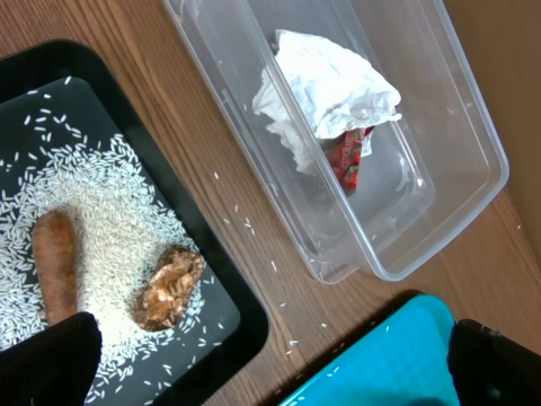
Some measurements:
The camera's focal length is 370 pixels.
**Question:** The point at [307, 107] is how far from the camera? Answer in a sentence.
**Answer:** The camera is separated from the point at [307, 107] by 33.1 cm.

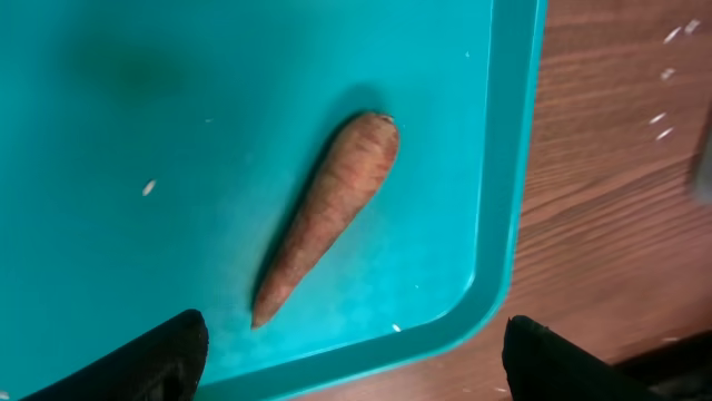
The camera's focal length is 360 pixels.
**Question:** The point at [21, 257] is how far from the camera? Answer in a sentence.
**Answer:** The camera is separated from the point at [21, 257] by 15.4 cm.

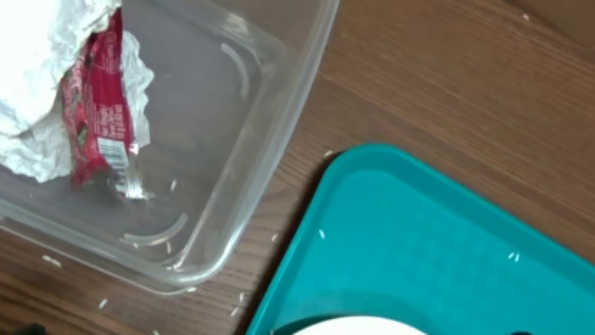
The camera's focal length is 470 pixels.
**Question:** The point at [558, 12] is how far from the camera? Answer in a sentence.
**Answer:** The camera is separated from the point at [558, 12] by 42.5 cm.

